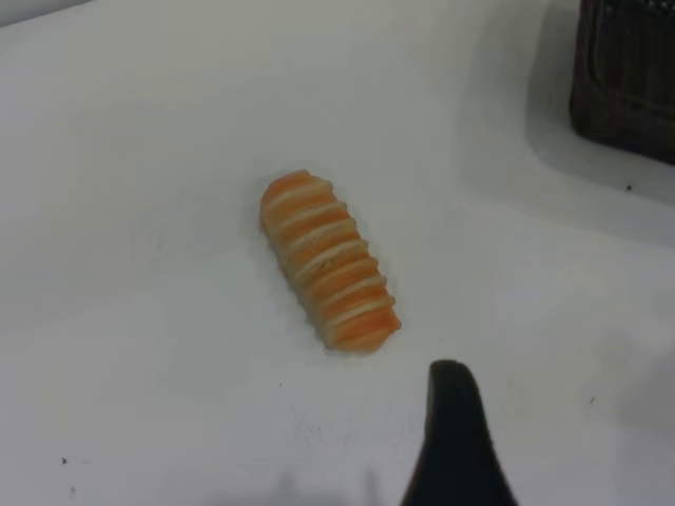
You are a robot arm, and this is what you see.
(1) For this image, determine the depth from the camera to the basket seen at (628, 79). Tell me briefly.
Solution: 55.2 cm, roughly.
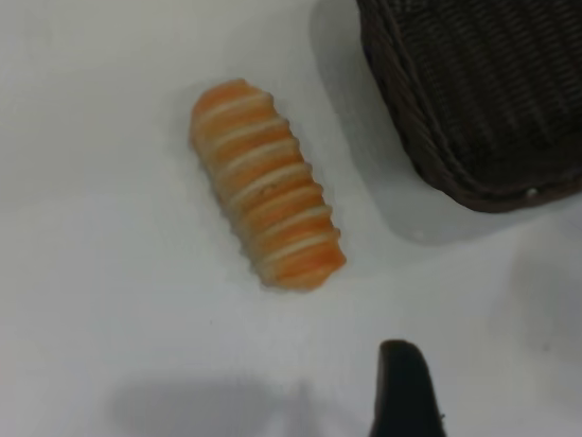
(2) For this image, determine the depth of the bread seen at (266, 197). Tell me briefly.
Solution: 40.9 cm, roughly.
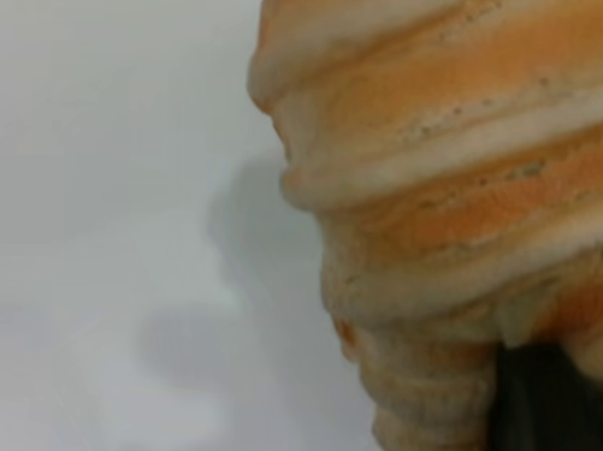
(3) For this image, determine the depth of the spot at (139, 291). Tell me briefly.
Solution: 31.7 cm, roughly.
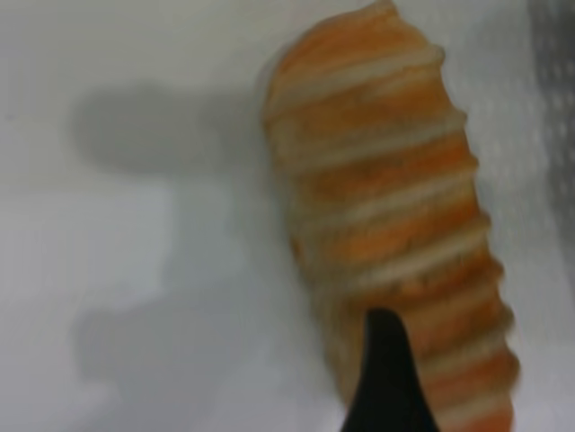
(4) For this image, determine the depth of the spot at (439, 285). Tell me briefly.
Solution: 16.6 cm, roughly.
